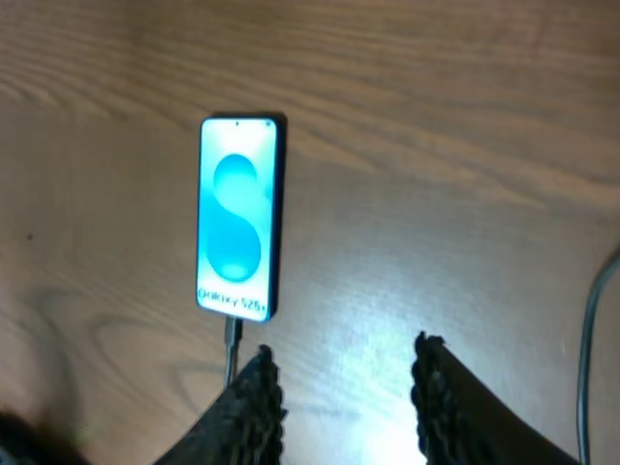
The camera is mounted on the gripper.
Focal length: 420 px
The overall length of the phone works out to 15.9 cm.
